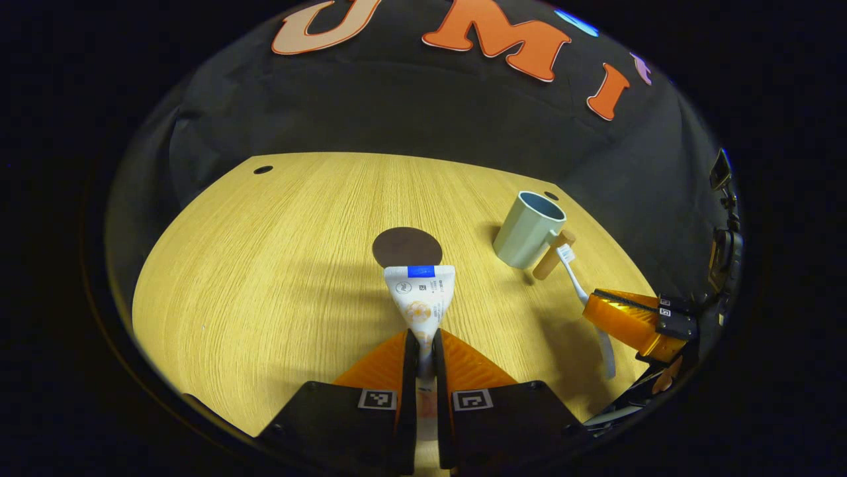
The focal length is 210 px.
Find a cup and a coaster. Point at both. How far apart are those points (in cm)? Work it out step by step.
Cup: pixel (527, 228), depth ≈ 24.0 cm
Coaster: pixel (407, 245), depth ≈ 27.7 cm
Gap in the image plane ≈ 15.2 cm
Depth gap = 27.7 − 24.0 = 3.7 cm
Straight-line distance = √(gap in the image plane² + depth gap²) = √(15.2² + 3.7²) = 15.6 cm
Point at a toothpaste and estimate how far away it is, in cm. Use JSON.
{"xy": [420, 298], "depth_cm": 12.4}
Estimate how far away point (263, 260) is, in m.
0.21
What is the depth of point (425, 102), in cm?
41.2
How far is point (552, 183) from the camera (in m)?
0.65
